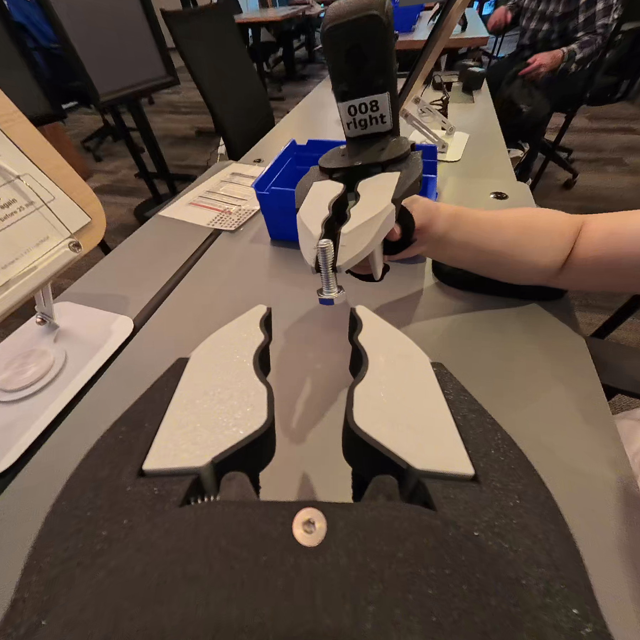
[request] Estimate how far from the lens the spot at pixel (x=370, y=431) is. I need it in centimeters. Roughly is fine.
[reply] 7
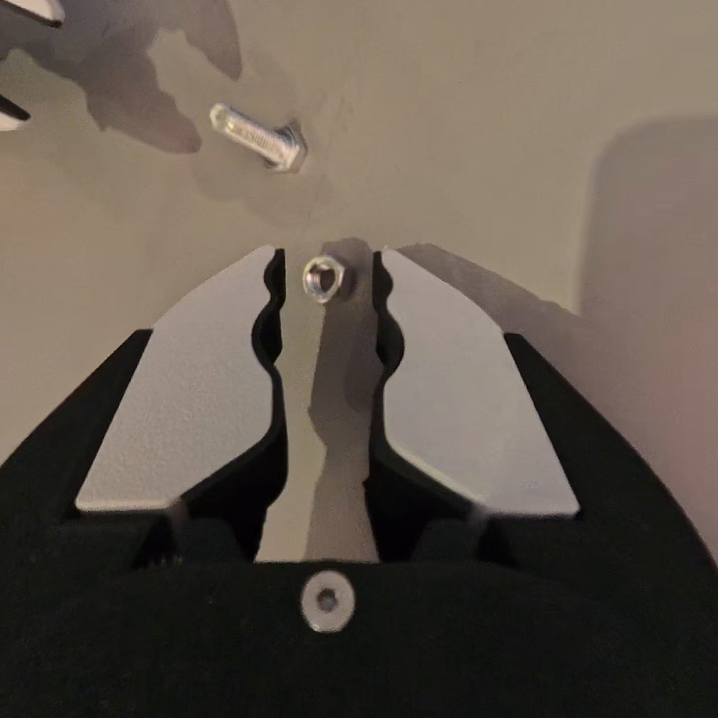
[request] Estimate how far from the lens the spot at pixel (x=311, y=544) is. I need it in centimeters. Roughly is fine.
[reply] 17
